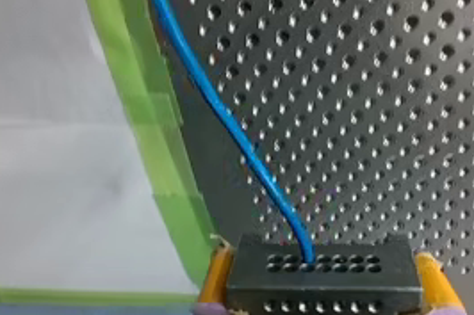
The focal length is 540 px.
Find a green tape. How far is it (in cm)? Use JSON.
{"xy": [148, 129], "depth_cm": 40.4}
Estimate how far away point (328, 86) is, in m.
0.35
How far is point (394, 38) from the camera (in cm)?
33.1
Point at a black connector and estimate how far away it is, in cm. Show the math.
Location: (321, 276)
Edge pixels: (227, 279), (417, 279)
Span in pixels = 417 - 227 = 190 px
Physical span ≈ 4.1 cm
Depth = focal length · physical span / span in pixels = 540 · 4.1 / 190 = 11.7 cm
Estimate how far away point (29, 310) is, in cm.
64.9
